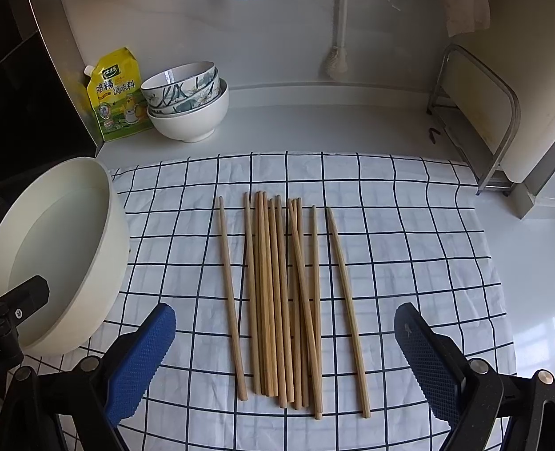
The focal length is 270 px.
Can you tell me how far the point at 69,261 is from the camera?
0.287 m

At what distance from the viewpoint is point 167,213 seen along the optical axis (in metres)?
0.347

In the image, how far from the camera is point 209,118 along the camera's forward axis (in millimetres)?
378

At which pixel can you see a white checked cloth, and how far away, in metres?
[417,245], 0.294 metres

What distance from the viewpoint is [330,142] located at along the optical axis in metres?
0.410

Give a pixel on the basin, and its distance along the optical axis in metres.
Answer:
(57, 254), 0.295 metres

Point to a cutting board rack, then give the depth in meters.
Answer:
[484, 121], 0.294 meters

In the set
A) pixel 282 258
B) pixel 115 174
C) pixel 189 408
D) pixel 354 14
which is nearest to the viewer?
pixel 189 408

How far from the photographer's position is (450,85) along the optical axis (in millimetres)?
364

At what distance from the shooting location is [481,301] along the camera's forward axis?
24.4 centimetres

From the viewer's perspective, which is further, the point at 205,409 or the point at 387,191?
the point at 387,191

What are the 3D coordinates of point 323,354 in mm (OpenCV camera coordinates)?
(44, 123, 238)

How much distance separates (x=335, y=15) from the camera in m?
0.337

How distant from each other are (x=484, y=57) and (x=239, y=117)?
423mm

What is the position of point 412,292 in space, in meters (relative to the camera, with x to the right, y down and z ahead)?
(0.145, 0.071, 0.264)

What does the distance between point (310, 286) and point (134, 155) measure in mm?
383

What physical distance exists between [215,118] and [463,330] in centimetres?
43.3

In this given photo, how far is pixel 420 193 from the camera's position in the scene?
13.00 inches

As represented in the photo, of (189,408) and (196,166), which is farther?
(196,166)

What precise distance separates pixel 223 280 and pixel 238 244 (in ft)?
0.154
